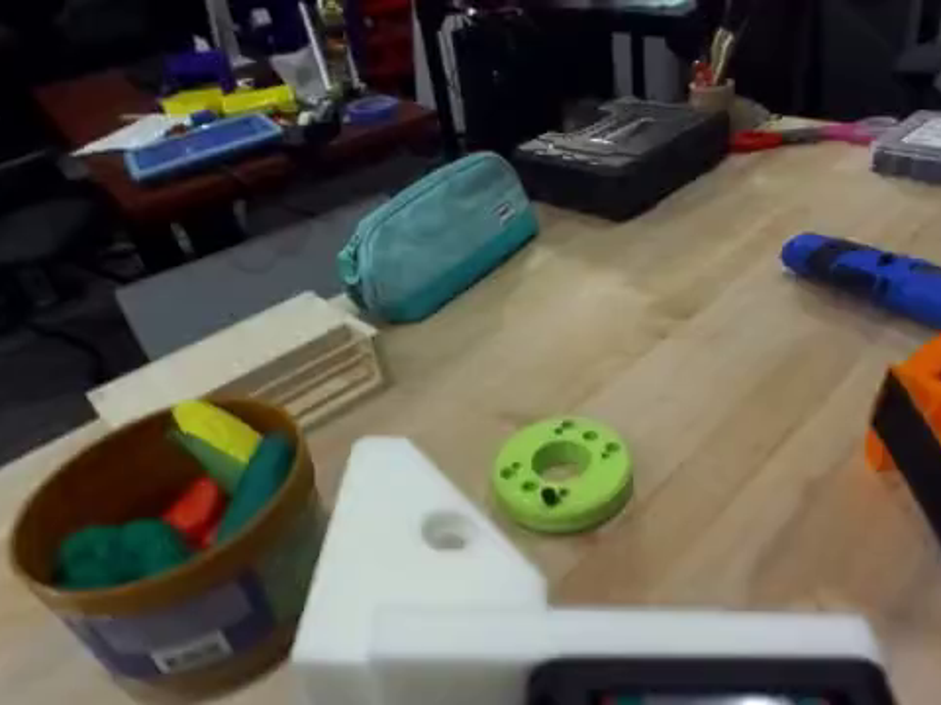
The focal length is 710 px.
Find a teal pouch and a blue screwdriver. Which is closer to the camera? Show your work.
Teal pouch: at (442, 234), depth ≈ 66.7 cm
Blue screwdriver: at (920, 294), depth ≈ 53.8 cm
Comparison: 53.8 < 66.7
Closer: blue screwdriver
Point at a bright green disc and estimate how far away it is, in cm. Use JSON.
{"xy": [561, 472], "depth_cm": 46.4}
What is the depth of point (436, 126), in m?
1.62
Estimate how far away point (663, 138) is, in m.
0.80
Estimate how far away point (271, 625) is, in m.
0.35
